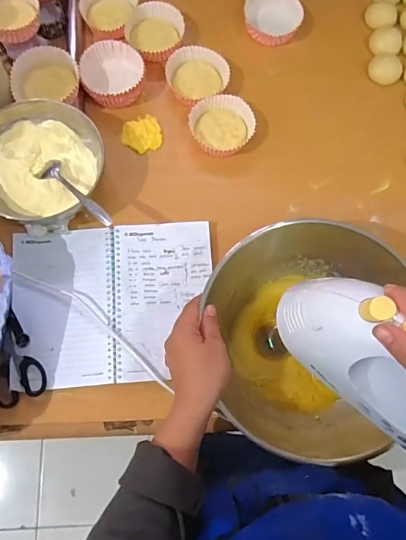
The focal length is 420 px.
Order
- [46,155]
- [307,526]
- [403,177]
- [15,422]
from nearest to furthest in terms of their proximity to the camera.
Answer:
[307,526]
[15,422]
[46,155]
[403,177]

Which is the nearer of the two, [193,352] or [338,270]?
[193,352]

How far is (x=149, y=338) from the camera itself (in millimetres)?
543

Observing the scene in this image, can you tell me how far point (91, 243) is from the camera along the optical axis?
22.80 inches

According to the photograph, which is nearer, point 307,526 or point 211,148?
point 307,526

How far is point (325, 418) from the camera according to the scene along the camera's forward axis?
50.7 centimetres

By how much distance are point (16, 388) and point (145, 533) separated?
10.50 inches

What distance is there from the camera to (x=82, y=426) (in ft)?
1.716

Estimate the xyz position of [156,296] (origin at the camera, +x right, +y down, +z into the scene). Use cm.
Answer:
(-6.2, 3.6, 56.1)

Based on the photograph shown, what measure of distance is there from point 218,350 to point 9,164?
0.380m

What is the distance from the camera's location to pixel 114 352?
0.536 meters

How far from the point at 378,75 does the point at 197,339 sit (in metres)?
0.535

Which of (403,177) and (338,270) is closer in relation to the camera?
(338,270)

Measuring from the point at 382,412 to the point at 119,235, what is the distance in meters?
0.388

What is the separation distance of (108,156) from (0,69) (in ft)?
0.586

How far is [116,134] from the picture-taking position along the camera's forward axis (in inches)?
24.82

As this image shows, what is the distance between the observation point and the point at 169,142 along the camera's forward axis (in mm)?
633

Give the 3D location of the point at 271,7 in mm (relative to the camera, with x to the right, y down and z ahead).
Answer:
(111, -426, 686)

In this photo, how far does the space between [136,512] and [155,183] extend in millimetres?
425

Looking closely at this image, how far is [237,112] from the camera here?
2.057 ft

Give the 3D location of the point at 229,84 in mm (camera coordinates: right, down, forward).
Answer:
(42, -290, 658)

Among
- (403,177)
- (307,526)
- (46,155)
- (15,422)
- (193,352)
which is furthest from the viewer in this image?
(403,177)

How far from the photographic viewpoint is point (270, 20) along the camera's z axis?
69.1cm
